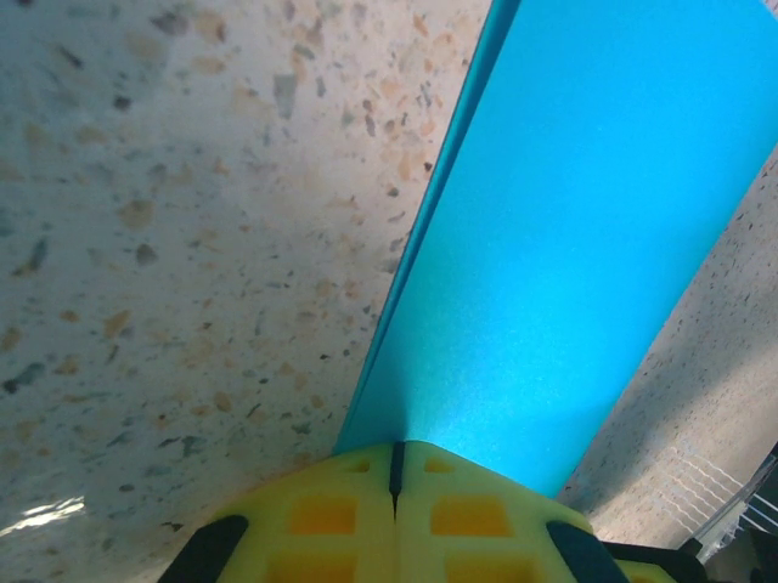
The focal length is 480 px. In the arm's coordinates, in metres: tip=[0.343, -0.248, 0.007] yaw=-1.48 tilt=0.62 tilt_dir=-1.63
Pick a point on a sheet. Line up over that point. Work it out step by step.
Sheet: at (571, 244)
Where the gripper would land: (391, 460)
Error right in the picture ≈ 0.044 m
Error up in the picture ≈ 0.035 m
Picture right, in the arm's axes = (cos(yaw), sin(yaw)) = (cos(-1.48), sin(-1.48)) = (0.091, -0.996)
Picture up, in the arm's axes = (-sin(yaw), cos(yaw)) = (0.996, 0.091)
Move = error right · picture right + error up · picture up = 0.044 · (0.091, -0.996) + 0.035 · (0.996, 0.091) = (0.039, -0.041) m
New position = tip + move = (0.343, -0.248) + (0.039, -0.041) = (0.382, -0.289) m
Length of the move = √(0.039² + (-0.041)²) = 0.057 m
Already lined up (within 0.02 m)? 0.057 ≥ 0.02, so no
